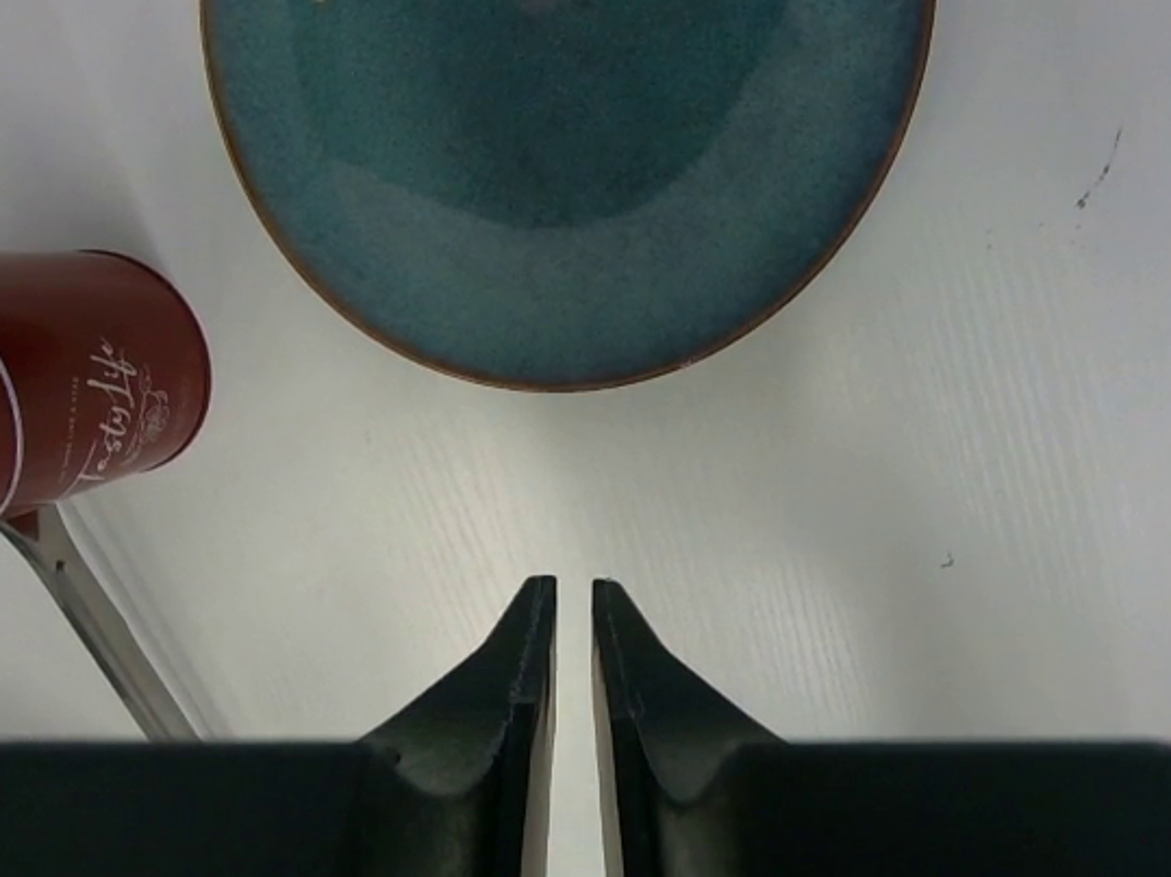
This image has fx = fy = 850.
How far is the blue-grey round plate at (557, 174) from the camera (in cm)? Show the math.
Actual size ≈ 19.7 cm
Edge pixels: (240, 173), (885, 173)
Apparent size = 885 − 240 = 645 px
Depth = focal length × actual size / apparent size = 850 × 19.7 / 645 = 26.0 cm
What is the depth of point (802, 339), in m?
0.281
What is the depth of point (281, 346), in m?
0.313
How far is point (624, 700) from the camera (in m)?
0.093
